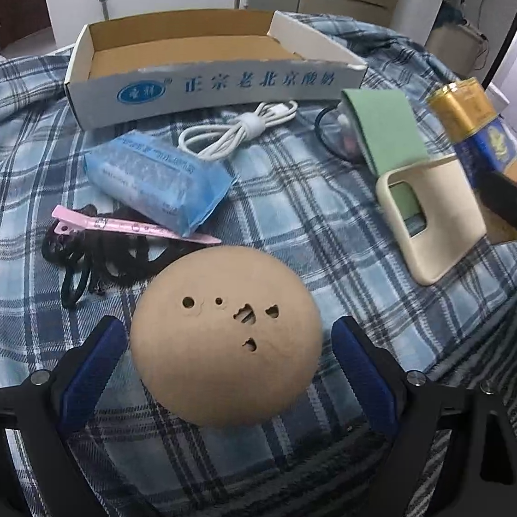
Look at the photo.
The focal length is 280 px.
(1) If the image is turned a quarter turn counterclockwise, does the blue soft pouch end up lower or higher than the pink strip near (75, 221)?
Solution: higher
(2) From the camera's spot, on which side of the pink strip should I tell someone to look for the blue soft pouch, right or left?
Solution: right
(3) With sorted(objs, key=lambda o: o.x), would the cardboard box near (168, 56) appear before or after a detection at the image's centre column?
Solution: before
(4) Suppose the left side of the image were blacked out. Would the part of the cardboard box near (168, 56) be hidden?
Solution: yes
